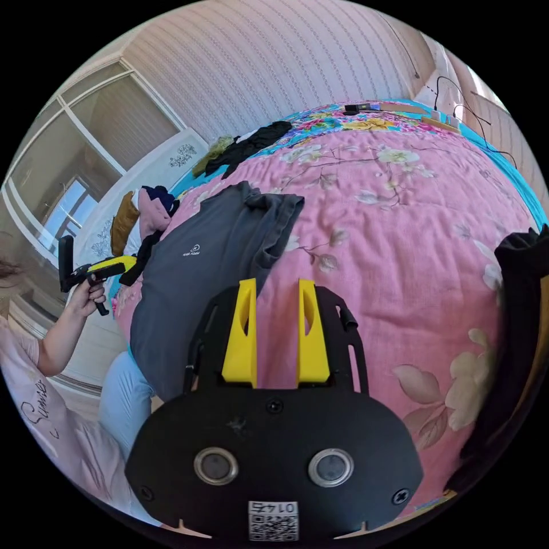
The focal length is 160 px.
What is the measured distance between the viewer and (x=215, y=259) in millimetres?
267

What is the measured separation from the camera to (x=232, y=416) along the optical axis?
0.040 metres

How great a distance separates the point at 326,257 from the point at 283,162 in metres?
0.334

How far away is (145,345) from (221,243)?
10.89 inches

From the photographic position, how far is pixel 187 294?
25.8 centimetres

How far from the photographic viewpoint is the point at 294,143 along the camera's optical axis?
0.448 m

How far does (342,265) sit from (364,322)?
0.061 meters

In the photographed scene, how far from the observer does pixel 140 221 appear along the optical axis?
0.503m

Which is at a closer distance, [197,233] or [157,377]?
[157,377]

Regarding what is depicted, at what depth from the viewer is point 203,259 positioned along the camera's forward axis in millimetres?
287

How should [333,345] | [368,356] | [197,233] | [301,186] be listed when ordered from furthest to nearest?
[197,233] → [301,186] → [368,356] → [333,345]

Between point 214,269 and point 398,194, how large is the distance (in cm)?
30.9

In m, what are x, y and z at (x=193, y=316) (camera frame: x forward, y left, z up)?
(0.225, 0.125, -0.057)

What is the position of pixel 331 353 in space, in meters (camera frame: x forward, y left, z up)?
(0.066, -0.026, -0.034)

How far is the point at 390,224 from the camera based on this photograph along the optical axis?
0.150 metres

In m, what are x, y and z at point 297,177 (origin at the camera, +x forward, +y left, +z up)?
(0.284, -0.046, 0.206)

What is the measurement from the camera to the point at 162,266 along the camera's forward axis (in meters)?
0.363

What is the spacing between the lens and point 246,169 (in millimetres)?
437

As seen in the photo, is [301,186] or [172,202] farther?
[172,202]

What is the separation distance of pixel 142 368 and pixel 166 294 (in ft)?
0.605

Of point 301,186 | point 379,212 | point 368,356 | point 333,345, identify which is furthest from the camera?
point 301,186

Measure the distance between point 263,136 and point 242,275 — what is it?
0.746 m
